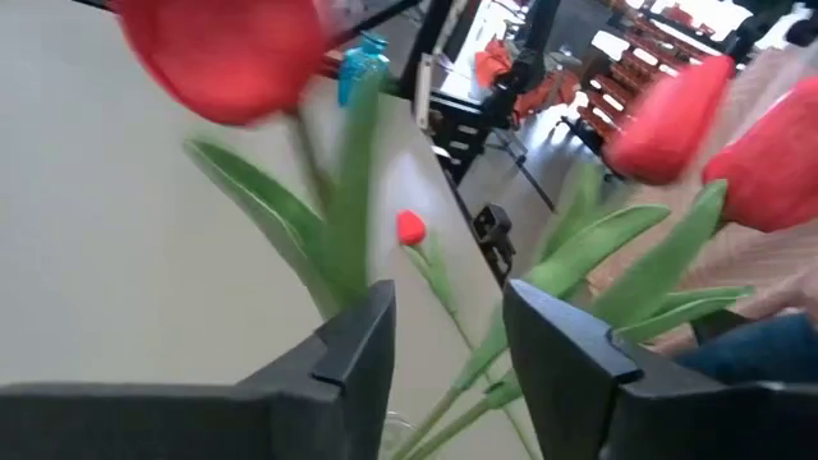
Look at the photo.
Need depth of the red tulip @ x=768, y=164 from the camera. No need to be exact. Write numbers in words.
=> twelve centimetres
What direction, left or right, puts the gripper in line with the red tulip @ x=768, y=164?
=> right
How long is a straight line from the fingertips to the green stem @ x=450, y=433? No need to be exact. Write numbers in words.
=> twenty-eight centimetres
